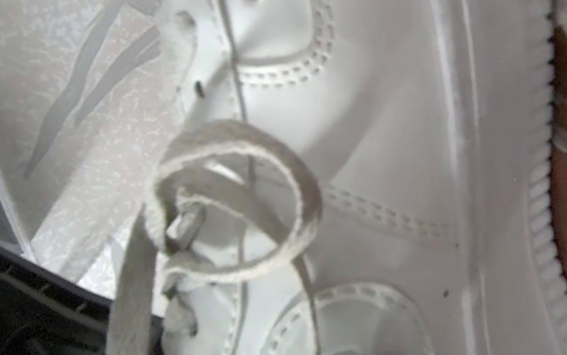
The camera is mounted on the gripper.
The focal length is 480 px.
> Tell me the distance from the camera to the spot at (449, 344). Use cm. No need to be exact. Say it as you would aloud.
Eleven centimetres
> Distance of the spot at (379, 321) from the lens (cm)? No need to be exact. Say it as you would aloud.
Ten centimetres
> I need the actual distance from the spot at (565, 297) to the spot at (179, 327), not the on-screen one. Use cm. No need to be exact. Say it as you would aloud.
Ten centimetres
> Please estimate how far the spot at (256, 125) lies from the spot at (449, 344). Use cm. No need to be exact. Say it as you would aloud.
Six centimetres
> Less than 30 centimetres between the lens and the spot at (179, 327)? Yes or no?
Yes
> quick q: the spot at (134, 347) under 5.6 centimetres from the cam? Yes or no?
No
> How far from the camera would you say the spot at (54, 95) is (cm)? No need to be exact. Say it as you would aloud.
Seventy centimetres
